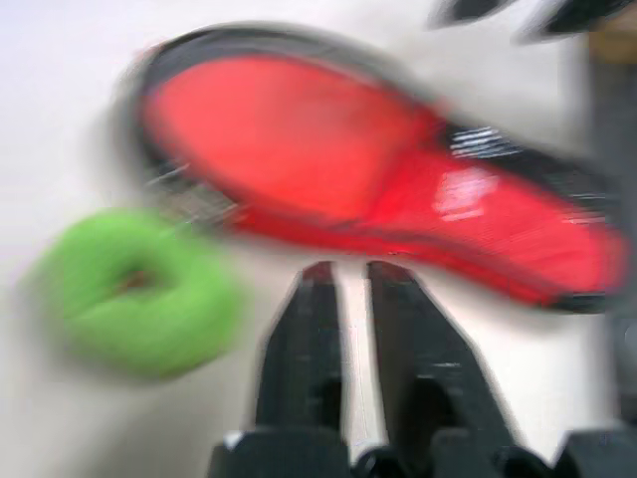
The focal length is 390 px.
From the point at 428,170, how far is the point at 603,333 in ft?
0.373

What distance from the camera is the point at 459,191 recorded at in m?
0.187

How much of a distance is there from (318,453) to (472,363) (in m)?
0.031

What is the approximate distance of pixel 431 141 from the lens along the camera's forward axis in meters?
0.204

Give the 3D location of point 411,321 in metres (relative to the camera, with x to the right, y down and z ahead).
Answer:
(0.017, 0.015, 0.072)

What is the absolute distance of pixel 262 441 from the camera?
0.165ft

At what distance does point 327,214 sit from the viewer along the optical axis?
0.165m

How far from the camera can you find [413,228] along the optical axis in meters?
0.167

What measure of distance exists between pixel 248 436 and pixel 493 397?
0.039m

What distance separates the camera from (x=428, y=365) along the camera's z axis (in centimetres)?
6.4

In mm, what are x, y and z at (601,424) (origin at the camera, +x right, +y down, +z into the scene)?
(119, 78, 163)

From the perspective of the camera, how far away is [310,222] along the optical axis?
0.527 ft

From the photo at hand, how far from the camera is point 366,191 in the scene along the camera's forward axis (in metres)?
0.177

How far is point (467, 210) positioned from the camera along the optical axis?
0.185m

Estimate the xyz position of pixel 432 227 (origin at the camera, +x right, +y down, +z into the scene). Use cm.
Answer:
(5.0, -0.6, 17.3)
